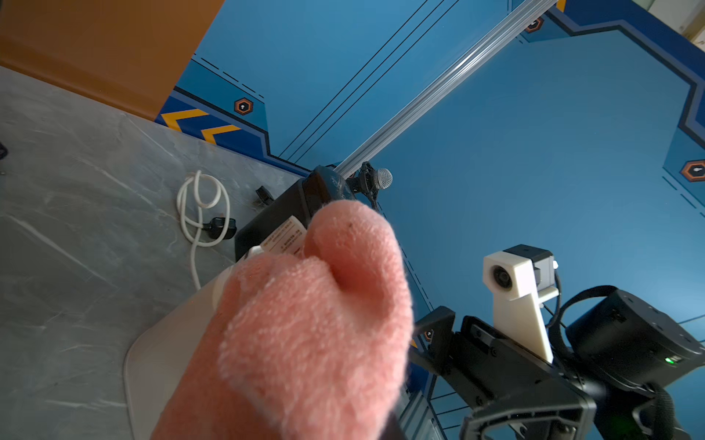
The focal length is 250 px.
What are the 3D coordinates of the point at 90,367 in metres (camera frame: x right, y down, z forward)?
(-0.275, 0.154, 0.267)

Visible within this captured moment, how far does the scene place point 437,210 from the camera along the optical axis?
784 millimetres

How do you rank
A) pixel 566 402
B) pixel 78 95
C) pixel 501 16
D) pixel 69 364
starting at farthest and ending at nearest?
pixel 501 16 → pixel 78 95 → pixel 69 364 → pixel 566 402

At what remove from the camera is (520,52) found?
0.702 metres

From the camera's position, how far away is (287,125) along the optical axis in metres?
0.693

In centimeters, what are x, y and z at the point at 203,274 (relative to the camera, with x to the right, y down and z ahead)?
(-23.6, 9.2, 41.4)

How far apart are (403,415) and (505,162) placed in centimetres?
69.1

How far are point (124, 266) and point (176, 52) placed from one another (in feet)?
1.164

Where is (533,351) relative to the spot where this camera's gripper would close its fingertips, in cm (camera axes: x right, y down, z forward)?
(16.0, 5.7, 11.3)

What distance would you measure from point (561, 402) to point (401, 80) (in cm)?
76.1

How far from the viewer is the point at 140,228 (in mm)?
378

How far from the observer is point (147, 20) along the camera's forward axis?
0.389m

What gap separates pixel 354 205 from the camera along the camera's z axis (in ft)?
0.279

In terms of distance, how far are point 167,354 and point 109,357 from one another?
0.099 metres

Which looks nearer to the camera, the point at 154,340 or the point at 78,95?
the point at 154,340

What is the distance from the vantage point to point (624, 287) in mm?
541

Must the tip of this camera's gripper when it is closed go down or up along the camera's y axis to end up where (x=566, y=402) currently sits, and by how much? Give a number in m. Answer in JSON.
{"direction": "down", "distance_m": 0.057}

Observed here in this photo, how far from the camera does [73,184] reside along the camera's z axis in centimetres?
34.1

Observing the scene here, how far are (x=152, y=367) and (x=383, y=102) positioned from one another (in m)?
0.784

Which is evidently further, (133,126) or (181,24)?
(133,126)

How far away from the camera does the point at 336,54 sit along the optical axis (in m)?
0.583

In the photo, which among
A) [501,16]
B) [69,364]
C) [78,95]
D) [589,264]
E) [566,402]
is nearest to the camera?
[566,402]

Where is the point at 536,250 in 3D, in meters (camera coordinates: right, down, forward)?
(0.169, 0.029, 0.217)

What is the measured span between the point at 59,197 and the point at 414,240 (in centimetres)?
78.5

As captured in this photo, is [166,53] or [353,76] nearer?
[166,53]

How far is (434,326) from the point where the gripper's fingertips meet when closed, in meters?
0.206

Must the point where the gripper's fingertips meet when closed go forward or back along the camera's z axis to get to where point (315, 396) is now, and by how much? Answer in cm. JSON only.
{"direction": "back", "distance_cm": 4.6}
